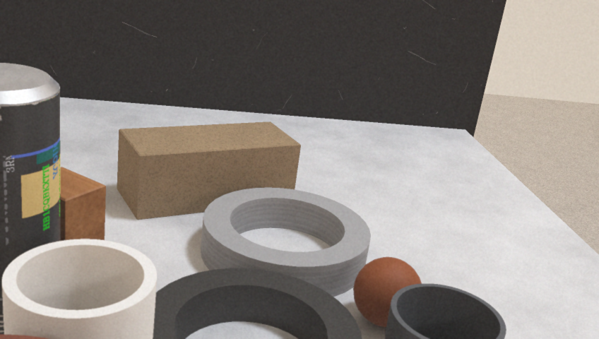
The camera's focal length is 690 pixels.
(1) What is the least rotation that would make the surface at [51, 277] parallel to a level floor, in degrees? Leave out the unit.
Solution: 90
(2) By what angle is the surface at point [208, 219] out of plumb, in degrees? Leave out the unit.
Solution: 89
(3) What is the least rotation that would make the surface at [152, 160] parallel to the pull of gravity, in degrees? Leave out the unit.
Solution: 0
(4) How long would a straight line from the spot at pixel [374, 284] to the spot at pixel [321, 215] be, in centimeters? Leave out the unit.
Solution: 10.9
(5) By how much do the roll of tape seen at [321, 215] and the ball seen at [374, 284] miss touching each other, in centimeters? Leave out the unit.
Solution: 1.3
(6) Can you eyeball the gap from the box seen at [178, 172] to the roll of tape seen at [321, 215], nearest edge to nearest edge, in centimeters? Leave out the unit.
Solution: 1.6
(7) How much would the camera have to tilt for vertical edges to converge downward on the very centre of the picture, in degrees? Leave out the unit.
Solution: 68
